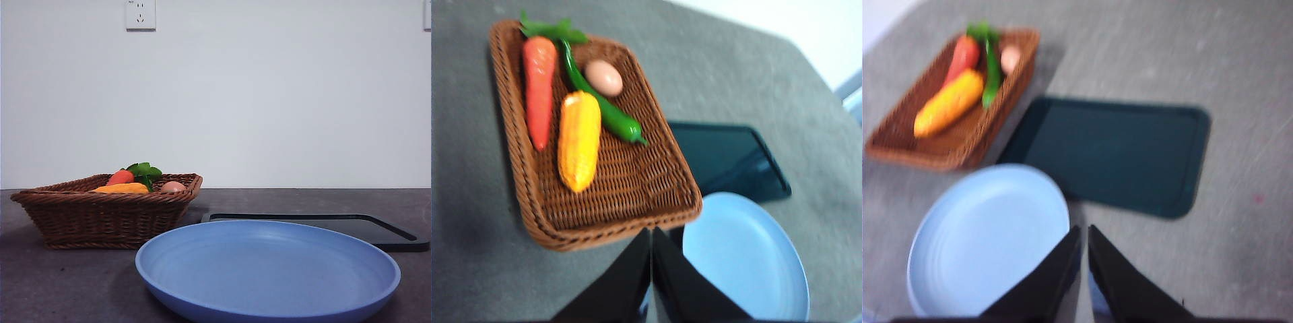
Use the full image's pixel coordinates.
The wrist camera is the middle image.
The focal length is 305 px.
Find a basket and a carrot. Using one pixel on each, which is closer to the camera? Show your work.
Basket: at (533, 195), depth ≈ 26.6 cm
Carrot: at (538, 87), depth ≈ 35.5 cm
Depths: 26.6 < 35.5
Answer: basket
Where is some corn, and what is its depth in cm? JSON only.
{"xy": [579, 140], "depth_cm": 32.8}
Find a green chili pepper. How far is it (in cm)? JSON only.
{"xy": [607, 112], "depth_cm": 40.1}
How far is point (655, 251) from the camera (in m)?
0.103
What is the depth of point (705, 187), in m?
0.464
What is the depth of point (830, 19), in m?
1.024
